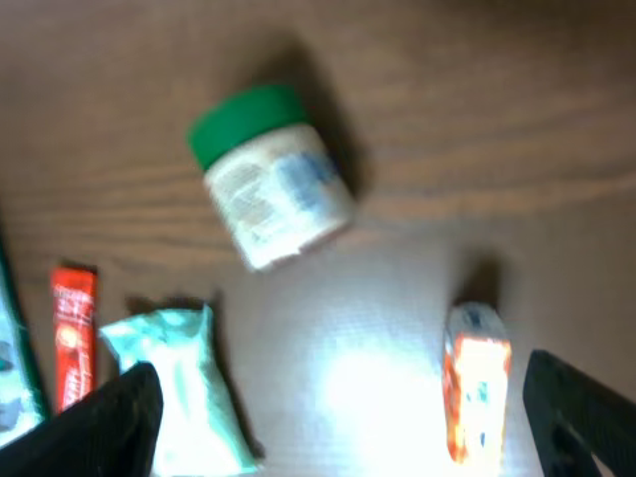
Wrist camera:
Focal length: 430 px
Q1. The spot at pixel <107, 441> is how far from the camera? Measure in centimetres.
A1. 7.7 cm

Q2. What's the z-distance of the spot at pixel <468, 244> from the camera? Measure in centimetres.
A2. 25.4 cm

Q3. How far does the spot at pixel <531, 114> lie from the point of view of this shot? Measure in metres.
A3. 0.235 m

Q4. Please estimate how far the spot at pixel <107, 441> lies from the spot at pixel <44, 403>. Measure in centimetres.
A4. 34.1 cm

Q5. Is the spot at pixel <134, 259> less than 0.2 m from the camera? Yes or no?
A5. no

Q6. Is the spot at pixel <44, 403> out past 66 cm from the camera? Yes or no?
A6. no

